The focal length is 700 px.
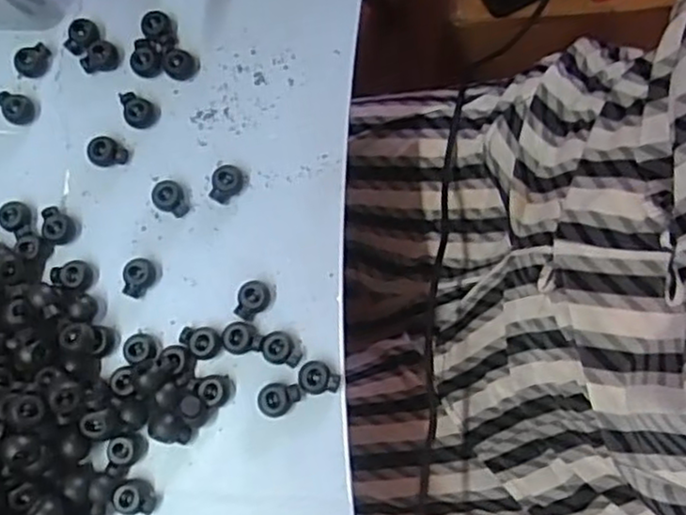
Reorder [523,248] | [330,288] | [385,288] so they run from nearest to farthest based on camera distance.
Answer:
[330,288] < [523,248] < [385,288]

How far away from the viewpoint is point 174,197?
401 millimetres

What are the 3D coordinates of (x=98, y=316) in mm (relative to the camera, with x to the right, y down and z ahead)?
(-139, 33, 398)

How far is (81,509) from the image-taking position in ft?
1.187

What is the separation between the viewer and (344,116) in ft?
1.371

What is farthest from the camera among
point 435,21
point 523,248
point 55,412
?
point 435,21

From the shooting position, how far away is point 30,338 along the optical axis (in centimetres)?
37.2

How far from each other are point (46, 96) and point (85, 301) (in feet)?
0.434

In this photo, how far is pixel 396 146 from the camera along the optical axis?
22.92 inches

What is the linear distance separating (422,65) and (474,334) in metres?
0.352

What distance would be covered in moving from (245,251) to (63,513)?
164mm

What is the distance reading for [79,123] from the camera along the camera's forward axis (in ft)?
1.377

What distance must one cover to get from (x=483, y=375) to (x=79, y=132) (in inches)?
12.87

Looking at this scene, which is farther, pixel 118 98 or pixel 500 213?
pixel 500 213

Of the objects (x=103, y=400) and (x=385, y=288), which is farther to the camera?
(x=385, y=288)

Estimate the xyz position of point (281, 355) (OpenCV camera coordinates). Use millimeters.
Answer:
(-33, 53, 382)

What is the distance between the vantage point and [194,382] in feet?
1.253

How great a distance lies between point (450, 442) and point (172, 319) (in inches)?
9.37

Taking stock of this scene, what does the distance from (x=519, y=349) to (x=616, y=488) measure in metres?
0.109

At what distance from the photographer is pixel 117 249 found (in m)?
0.409

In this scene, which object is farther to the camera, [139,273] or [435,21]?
[435,21]

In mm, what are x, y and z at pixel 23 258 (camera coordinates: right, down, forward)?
(-180, 1, 397)

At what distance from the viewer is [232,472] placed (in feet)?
1.247
